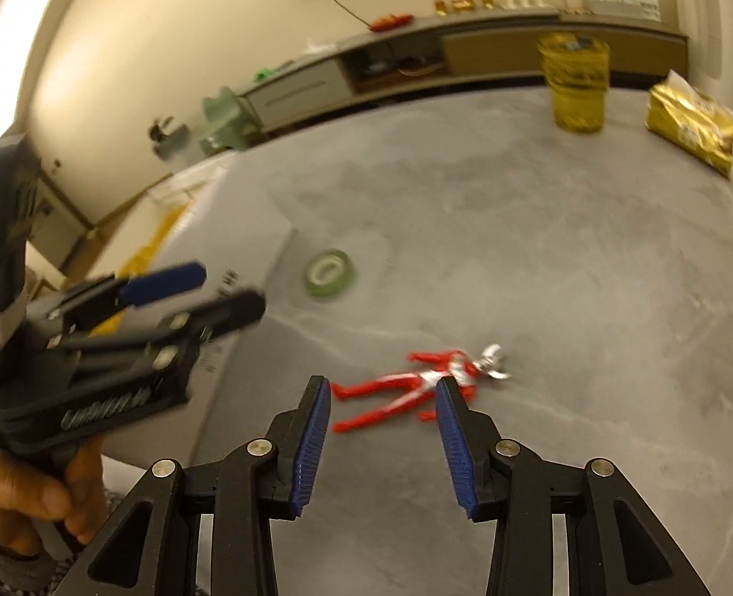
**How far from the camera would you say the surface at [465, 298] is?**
about 24.1 centimeters

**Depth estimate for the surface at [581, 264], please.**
about 21.4 centimeters

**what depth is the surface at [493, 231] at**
about 26.6 centimeters

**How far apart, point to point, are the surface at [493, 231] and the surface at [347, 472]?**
about 22.5 centimeters

